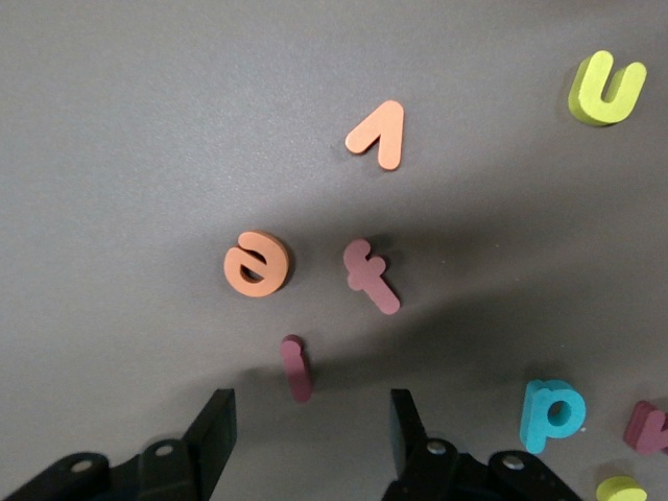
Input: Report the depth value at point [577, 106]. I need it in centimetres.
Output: 15.8 centimetres
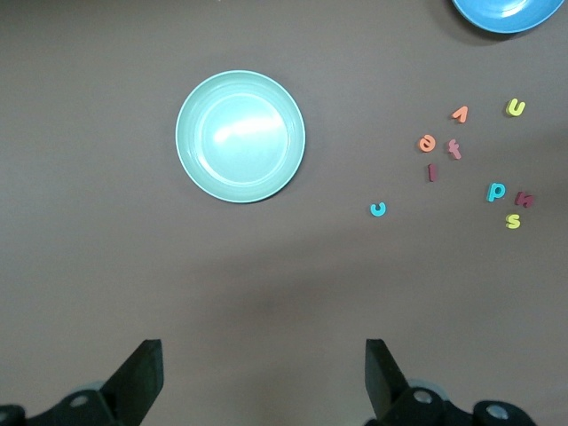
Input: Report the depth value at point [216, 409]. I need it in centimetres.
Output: 60.8 centimetres
